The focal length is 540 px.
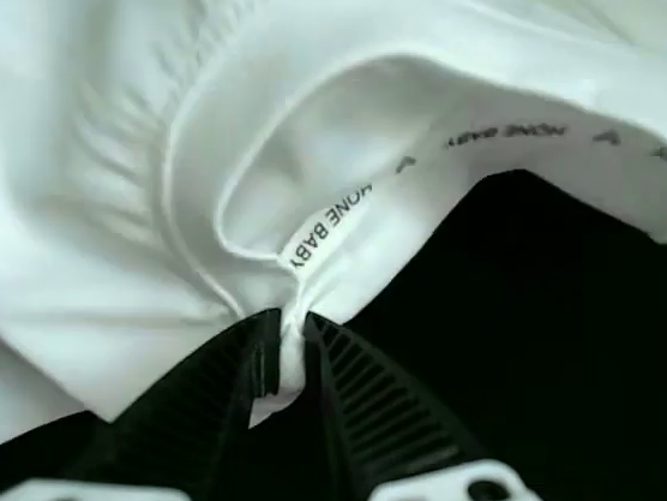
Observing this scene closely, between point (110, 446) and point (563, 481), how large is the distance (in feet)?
0.419

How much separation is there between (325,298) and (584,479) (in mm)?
91

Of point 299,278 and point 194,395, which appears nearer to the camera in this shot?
point 194,395

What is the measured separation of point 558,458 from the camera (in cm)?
15.9

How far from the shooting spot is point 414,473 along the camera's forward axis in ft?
0.301

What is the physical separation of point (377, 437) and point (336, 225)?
66 millimetres

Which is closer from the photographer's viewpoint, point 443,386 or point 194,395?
point 194,395

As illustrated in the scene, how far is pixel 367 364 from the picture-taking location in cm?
12.0

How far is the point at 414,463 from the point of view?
0.094 metres

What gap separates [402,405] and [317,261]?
0.056 meters

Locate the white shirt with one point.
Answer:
(113, 120)

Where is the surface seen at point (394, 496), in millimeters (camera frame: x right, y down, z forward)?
(9, 38, 86)

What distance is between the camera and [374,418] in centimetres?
10.5

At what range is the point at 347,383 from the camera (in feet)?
0.378

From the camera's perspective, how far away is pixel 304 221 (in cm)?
15.0

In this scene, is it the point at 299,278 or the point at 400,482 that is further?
the point at 299,278

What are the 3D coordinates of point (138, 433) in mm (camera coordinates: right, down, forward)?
(-35, 33, 99)

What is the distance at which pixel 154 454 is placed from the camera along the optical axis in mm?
95
